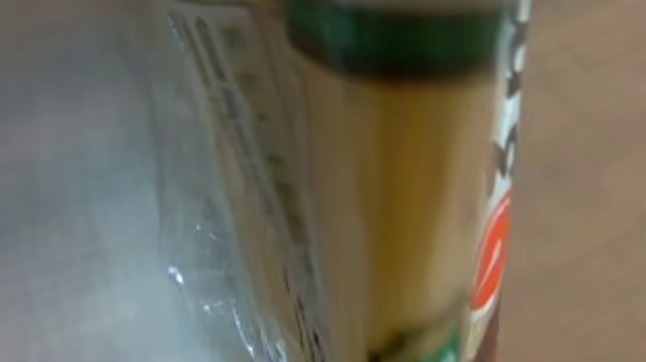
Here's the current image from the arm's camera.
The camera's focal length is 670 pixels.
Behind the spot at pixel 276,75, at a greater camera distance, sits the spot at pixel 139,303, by 4.0 centimetres.
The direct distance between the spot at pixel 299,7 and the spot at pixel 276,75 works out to 1.2 centimetres.
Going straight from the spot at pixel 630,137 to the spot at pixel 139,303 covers 13.2 centimetres.
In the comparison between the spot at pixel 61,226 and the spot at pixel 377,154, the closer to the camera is the spot at pixel 377,154.
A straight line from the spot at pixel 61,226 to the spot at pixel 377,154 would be 6.7 centimetres long.
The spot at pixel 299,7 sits 10.6 centimetres from the camera.
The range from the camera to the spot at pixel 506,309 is 19.4 centimetres.
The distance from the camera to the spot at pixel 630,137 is 17.5 centimetres.
